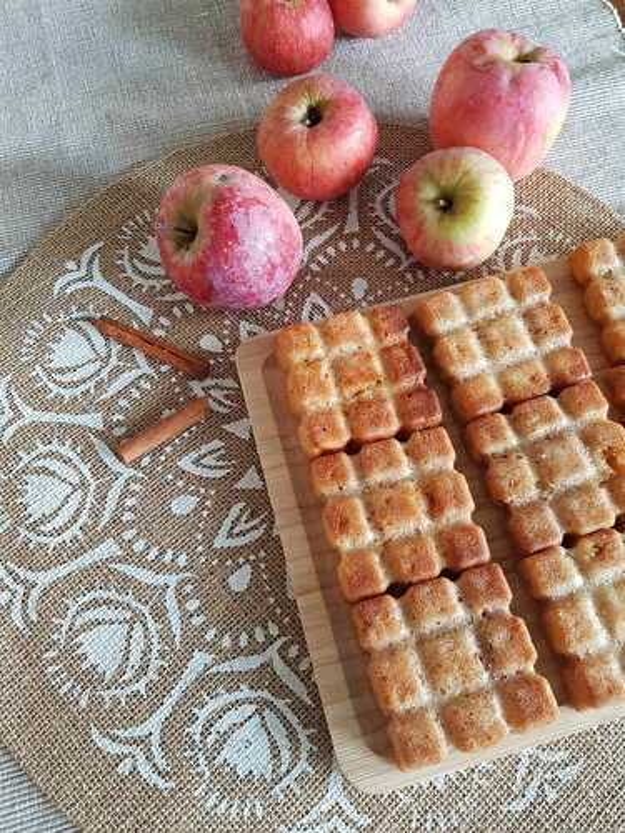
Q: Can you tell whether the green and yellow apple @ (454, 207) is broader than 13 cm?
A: No.
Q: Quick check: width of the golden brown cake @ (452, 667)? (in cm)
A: I'd estimate 8.3 cm.
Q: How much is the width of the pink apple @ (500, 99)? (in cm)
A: Around 7.4 cm, I'd say.
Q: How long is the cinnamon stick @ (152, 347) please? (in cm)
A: close to 7.3 cm
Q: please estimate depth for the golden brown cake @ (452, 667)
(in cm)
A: It's roughly 65.0 cm from the lens.
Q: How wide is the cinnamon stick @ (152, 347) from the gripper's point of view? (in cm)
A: Close to 1.1 cm.
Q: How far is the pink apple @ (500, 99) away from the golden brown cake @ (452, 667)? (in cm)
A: Just about 31.2 cm.
